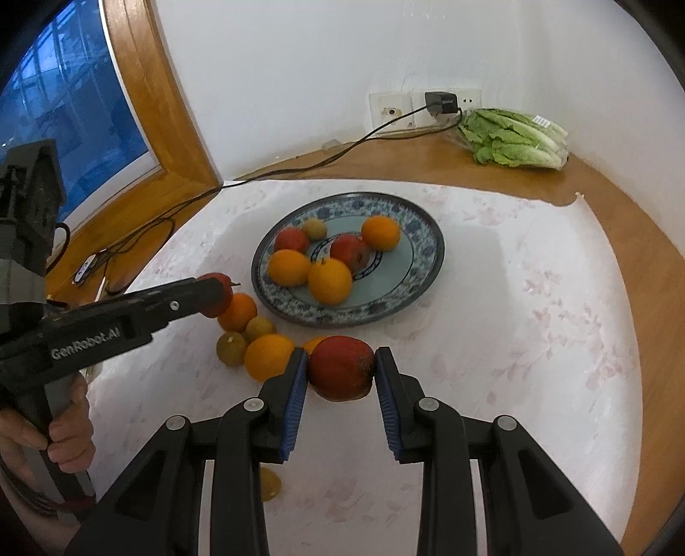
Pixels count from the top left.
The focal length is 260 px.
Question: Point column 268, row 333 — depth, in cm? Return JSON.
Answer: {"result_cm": 19.1}

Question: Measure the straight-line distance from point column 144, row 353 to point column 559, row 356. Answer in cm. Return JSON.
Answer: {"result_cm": 37.9}

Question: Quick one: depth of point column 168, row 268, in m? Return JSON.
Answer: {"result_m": 0.304}

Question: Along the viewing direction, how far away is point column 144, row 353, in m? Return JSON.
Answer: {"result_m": 0.216}

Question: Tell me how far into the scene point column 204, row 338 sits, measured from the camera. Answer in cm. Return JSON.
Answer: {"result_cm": 21.6}

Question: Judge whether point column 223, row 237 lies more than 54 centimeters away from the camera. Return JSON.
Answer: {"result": false}

